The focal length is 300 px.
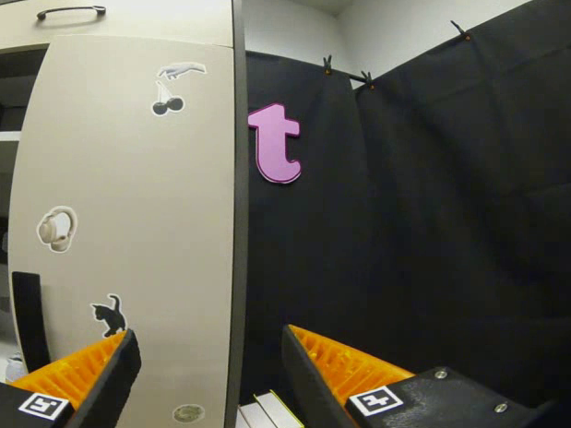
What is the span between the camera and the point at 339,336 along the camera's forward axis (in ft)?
2.863

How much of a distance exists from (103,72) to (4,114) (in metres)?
0.481

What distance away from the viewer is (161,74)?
27.5 cm

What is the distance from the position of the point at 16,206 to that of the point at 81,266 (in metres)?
0.099

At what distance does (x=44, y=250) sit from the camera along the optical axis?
0.664 feet

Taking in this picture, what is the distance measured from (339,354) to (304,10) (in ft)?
5.820

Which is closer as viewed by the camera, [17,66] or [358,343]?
[17,66]

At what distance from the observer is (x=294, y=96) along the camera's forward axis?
854mm

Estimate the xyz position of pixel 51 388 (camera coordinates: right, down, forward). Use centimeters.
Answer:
(-7.9, 8.0, 6.3)

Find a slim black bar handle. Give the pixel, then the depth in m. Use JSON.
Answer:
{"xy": [27, 319], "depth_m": 0.167}

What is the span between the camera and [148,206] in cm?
25.5

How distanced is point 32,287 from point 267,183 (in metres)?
0.639

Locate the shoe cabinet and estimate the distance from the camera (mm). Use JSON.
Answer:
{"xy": [94, 15], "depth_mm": 244}

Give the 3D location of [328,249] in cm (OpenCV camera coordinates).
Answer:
(13.2, 11.9, 85.6)

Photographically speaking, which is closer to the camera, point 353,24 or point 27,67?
point 27,67

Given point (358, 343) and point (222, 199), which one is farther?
point (358, 343)

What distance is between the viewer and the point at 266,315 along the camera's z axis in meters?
0.745

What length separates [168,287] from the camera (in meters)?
0.255

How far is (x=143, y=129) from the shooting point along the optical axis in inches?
10.23
